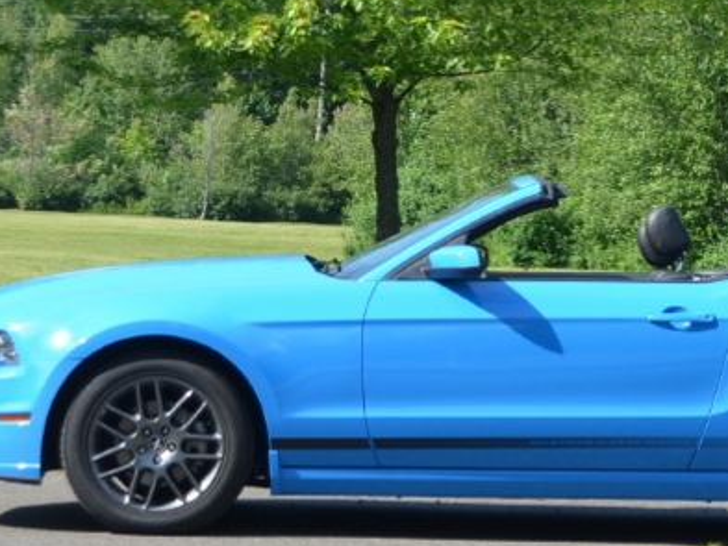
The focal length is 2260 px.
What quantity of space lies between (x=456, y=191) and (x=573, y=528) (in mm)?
44806

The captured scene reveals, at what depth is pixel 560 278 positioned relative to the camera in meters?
8.89

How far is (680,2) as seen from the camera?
2583 centimetres

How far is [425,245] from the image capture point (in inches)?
355

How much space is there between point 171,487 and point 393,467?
86cm

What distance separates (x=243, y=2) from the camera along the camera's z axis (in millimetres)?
23798

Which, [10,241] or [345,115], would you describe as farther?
[345,115]

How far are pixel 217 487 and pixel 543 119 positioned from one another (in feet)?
151

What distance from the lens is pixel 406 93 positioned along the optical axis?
2511cm

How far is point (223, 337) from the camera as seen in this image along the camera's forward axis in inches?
347

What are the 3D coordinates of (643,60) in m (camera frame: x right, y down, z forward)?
(4.25, -3.24, 34.05)

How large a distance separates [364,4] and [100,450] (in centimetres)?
1462

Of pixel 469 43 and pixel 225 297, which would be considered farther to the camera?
pixel 469 43

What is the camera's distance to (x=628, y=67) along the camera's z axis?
115 ft

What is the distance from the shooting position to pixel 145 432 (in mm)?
8869

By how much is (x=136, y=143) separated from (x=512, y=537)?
806 inches

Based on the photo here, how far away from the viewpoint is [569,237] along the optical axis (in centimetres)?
1876

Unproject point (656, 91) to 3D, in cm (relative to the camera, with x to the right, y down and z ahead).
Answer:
(596, -370, 4566)

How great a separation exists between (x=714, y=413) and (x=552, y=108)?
4633 centimetres

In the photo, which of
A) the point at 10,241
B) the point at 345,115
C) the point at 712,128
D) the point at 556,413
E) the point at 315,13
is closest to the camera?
the point at 556,413

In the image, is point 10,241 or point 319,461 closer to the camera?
point 319,461

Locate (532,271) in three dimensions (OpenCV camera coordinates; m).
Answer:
(0.67, -0.01, 9.00)

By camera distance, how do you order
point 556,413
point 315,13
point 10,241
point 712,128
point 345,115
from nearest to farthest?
point 556,413
point 315,13
point 712,128
point 10,241
point 345,115
